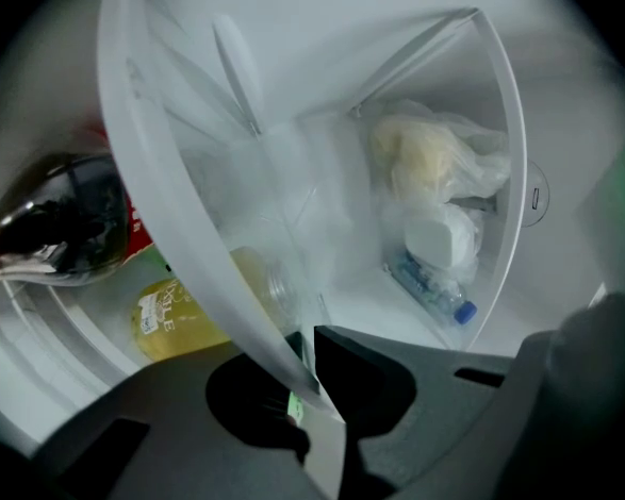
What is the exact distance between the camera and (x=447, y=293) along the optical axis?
219 millimetres

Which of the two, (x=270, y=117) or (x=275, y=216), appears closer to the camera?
(x=270, y=117)

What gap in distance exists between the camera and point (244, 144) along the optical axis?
246 millimetres

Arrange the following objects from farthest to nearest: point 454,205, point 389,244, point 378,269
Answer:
1. point 378,269
2. point 389,244
3. point 454,205

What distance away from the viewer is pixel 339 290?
0.403 meters

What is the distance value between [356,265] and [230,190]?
0.335 metres

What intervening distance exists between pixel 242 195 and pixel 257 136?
0.368 feet

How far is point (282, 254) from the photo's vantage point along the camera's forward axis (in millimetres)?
353

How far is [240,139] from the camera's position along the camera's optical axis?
24.0 cm

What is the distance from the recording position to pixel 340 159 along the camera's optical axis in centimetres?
29.4

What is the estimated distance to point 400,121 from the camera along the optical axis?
0.186m

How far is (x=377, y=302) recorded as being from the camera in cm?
33.6

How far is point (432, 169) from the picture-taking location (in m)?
0.170

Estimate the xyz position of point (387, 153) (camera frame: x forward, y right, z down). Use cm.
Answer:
(23.8, 12.8, -16.4)

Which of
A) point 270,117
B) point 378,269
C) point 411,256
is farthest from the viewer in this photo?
point 378,269

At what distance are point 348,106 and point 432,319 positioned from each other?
432mm

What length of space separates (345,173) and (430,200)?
0.575ft

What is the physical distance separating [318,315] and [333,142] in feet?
1.214

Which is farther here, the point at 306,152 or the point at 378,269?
the point at 378,269

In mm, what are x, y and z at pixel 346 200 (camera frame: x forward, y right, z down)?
(333, 73, -106)

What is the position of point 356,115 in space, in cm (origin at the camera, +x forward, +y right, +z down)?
(25.5, 8.6, -26.2)
